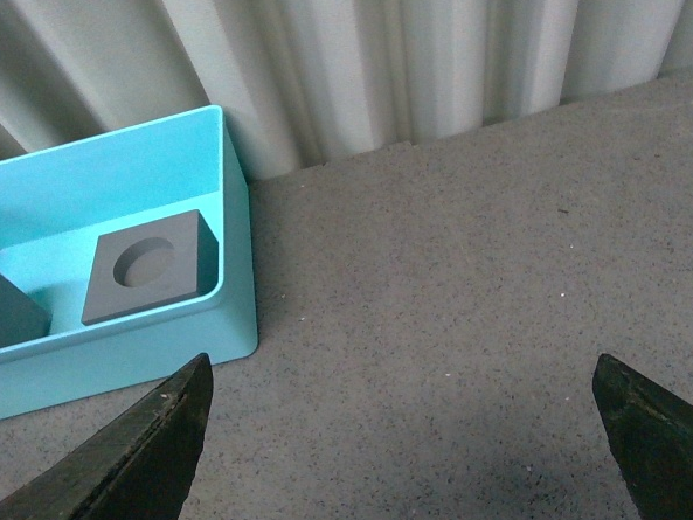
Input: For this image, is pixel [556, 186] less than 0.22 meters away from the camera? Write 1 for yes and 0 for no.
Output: 0
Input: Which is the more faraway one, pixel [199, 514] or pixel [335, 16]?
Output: Pixel [335, 16].
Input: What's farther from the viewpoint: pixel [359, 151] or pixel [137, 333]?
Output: Pixel [359, 151].
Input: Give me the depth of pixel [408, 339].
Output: Roughly 0.375 meters.
